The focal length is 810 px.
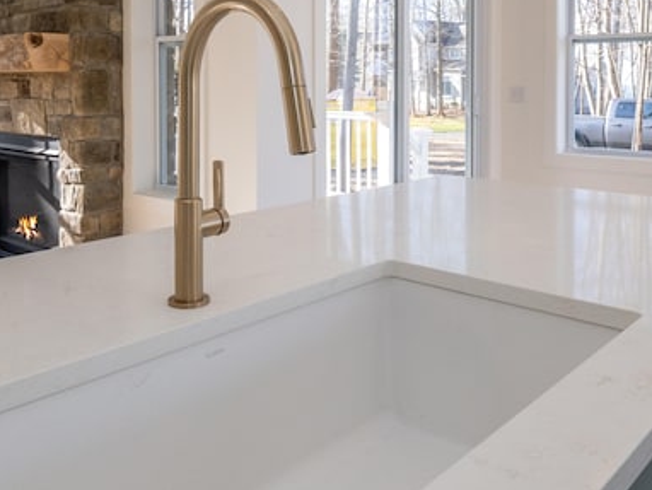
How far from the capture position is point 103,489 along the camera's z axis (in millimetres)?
884

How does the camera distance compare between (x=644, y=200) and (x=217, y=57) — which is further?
(x=217, y=57)

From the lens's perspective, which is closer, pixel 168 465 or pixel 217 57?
pixel 168 465

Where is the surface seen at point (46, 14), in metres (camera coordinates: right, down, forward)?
(-1.65, -1.36, 4.86)

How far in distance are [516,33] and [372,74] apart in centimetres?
129

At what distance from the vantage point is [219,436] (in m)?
1.03

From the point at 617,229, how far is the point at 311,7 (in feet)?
9.98

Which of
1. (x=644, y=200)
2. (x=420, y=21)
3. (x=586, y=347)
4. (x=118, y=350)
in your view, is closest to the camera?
(x=118, y=350)

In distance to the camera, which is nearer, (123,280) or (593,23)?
(123,280)

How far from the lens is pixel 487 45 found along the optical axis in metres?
5.61

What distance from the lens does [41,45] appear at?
464cm

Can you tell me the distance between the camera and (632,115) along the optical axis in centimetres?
525

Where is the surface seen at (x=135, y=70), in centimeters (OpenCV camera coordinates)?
(-112, -102, 481)

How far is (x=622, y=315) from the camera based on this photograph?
3.39 ft

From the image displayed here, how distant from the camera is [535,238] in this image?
146cm

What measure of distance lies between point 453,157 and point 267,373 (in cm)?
462

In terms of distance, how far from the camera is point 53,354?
2.84ft

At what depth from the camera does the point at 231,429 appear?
1044 millimetres

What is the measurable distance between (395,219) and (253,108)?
2536 millimetres

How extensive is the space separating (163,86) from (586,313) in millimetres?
4182

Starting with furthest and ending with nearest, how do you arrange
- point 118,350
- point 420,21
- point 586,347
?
point 420,21 > point 586,347 > point 118,350

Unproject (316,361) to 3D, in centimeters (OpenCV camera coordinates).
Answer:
(-1, 17, 119)

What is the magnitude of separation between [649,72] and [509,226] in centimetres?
406
